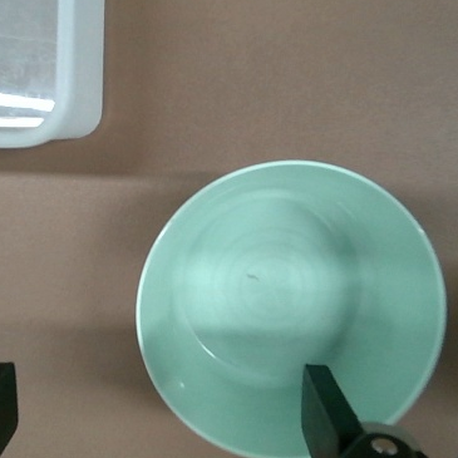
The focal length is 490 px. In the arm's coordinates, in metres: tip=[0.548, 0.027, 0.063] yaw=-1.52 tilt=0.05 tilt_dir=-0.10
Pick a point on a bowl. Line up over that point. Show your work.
Bowl: pixel (292, 264)
Going straight down, the gripper lands at: (163, 363)
Offset right in the image ≈ 0.060 m
Offset up in the image ≈ 0.033 m
Image right, in the arm's axes = (cos(yaw), sin(yaw)) = (cos(-1.52), sin(-1.52)) = (0.051, -0.999)
Image up, in the arm's axes = (-sin(yaw), cos(yaw)) = (0.999, 0.051)
Move = offset right × image right + offset up × image up = 0.060 × (0.051, -0.999) + 0.033 × (0.999, 0.051) = (0.036, -0.058) m
Goal = tip + move = (0.548, 0.027) + (0.036, -0.058) = (0.584, -0.031) m
Distance to move = √(0.036² + (-0.058)²) = 0.068 m
Lined up before the move (within 0.02 m)? 0.068 ≥ 0.02, so no
